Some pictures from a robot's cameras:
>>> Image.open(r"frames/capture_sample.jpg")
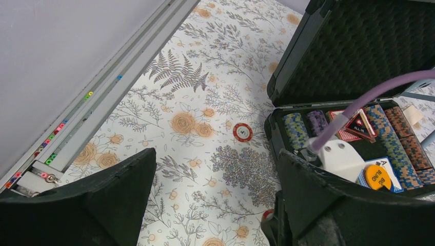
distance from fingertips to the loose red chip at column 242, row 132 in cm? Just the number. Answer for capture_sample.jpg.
28.7

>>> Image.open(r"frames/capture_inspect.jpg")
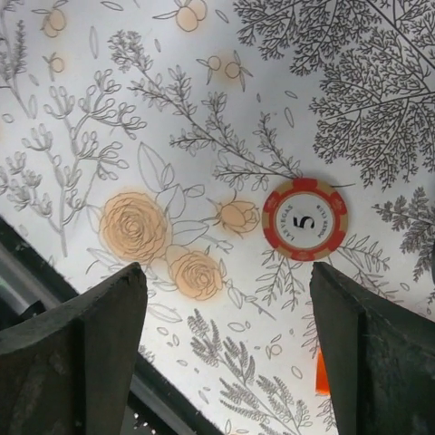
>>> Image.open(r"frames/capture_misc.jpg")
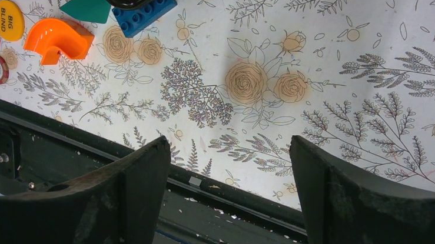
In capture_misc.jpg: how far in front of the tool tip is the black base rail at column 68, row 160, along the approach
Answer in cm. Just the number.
8.0

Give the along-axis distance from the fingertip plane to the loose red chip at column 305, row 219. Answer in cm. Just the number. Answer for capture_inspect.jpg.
3.6

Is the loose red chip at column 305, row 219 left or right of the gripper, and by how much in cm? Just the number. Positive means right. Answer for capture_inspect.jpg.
+3.6

